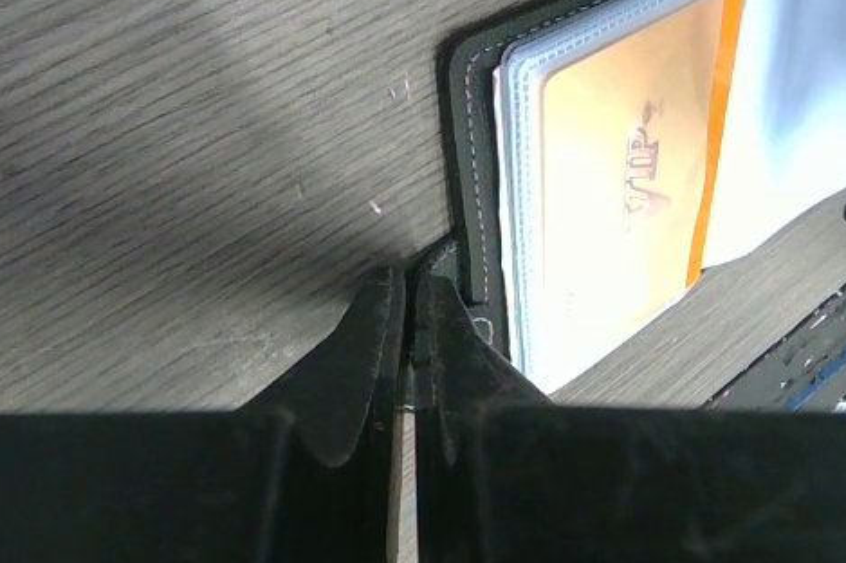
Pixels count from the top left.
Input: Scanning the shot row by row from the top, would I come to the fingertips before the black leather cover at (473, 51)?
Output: Nope.
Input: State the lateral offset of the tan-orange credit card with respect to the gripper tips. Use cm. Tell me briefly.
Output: Looks like 4.6 cm to the right.
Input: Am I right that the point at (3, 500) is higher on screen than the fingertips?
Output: Nope.
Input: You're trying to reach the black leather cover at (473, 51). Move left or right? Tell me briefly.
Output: I'd say right.
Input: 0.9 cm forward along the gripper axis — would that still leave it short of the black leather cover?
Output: yep
